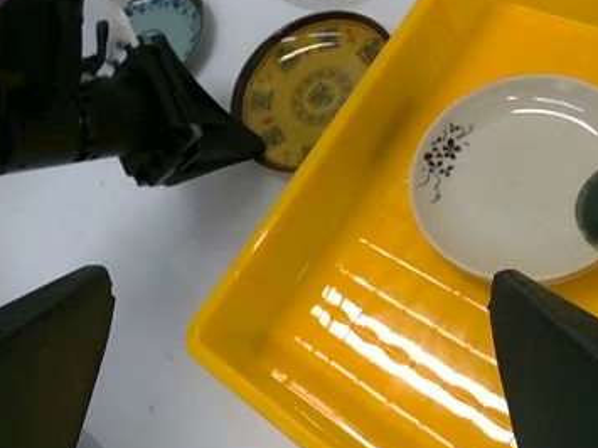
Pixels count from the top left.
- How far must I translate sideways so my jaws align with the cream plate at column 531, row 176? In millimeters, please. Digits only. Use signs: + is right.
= 145
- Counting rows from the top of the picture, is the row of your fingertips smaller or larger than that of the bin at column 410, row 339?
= smaller
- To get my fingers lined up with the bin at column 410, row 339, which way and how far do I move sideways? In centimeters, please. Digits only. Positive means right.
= 6.2
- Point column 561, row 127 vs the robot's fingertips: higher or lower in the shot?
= higher
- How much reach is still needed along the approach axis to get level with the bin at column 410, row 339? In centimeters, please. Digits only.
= 13.0
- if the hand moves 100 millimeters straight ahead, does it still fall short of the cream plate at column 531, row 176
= yes
